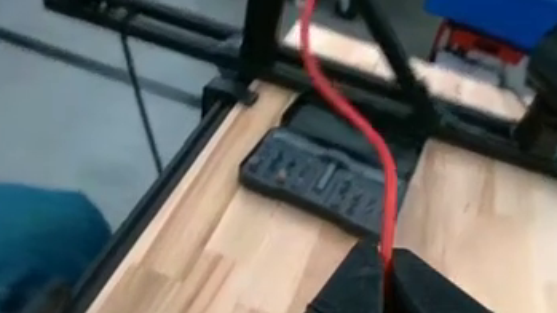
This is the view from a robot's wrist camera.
In the real scene, the point at (141, 170) and the point at (42, 237) are separated by one hundred four centimetres, point to point.
In this image, the depth of the point at (410, 107) is roughly sixty-three centimetres.
The direct distance between the point at (410, 107) and the point at (205, 171) works out to twenty-seven centimetres.
The point at (34, 27) sits two hundred centimetres from the camera.
From where the picture was taken, the point at (141, 170) is about one hundred fifty-six centimetres away.
